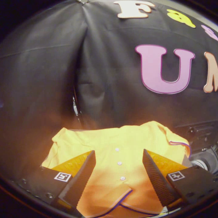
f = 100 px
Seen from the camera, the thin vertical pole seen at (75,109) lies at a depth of 50.6 centimetres.
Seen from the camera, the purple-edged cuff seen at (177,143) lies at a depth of 19.1 centimetres.
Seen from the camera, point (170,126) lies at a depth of 54.6 centimetres.
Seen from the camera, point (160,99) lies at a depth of 48.5 centimetres.
